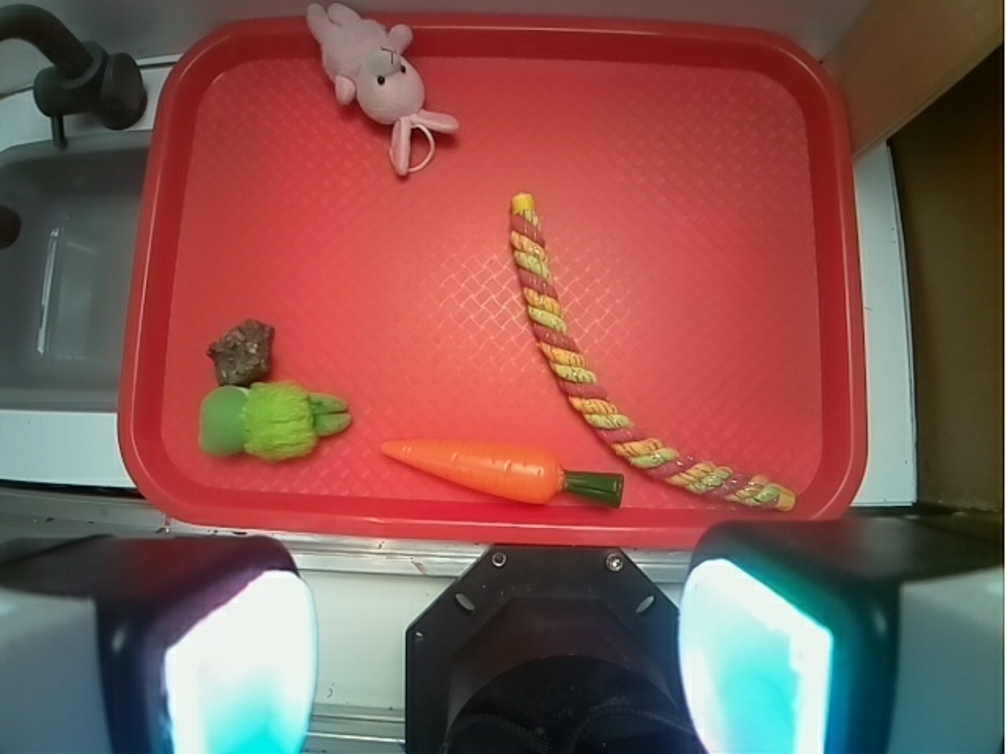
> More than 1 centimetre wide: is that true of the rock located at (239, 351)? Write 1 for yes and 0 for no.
1
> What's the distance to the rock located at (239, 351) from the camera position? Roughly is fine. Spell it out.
Twenty-seven centimetres
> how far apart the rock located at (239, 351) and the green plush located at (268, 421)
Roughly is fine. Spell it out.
Four centimetres
